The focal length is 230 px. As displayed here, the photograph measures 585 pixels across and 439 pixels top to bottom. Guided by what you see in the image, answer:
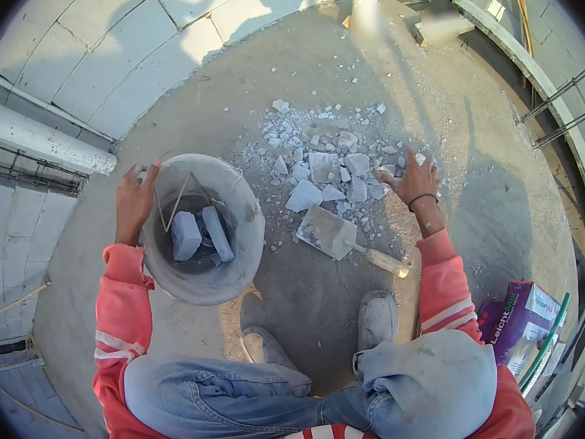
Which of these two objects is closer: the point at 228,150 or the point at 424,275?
the point at 424,275

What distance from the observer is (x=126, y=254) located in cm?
24.5

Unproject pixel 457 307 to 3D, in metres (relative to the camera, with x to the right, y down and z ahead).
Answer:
(0.279, 0.147, 0.280)

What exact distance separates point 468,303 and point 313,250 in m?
0.390

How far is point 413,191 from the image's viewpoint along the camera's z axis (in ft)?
1.225

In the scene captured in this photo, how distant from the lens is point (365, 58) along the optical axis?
0.618 metres

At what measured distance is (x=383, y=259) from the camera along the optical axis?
19.51 inches

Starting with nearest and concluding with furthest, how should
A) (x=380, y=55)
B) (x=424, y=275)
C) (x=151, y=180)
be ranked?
1. (x=151, y=180)
2. (x=424, y=275)
3. (x=380, y=55)

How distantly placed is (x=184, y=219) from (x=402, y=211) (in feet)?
1.761

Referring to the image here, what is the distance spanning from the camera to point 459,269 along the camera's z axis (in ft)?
1.020

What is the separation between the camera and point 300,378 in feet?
1.437

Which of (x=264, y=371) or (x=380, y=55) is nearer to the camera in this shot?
(x=264, y=371)

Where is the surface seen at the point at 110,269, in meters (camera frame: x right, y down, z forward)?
(-0.252, 0.069, 0.230)

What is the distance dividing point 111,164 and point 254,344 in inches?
32.87

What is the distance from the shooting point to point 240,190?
0.456 meters

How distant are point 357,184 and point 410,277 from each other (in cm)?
28.7

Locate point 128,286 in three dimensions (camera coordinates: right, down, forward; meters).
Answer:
(-0.233, 0.095, 0.246)

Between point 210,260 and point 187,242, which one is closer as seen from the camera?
point 187,242

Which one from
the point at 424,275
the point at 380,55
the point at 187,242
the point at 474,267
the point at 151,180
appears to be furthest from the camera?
the point at 380,55

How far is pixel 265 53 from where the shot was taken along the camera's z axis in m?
0.663

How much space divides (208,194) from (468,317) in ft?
1.989

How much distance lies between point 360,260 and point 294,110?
0.464m

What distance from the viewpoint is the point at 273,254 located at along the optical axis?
0.578m
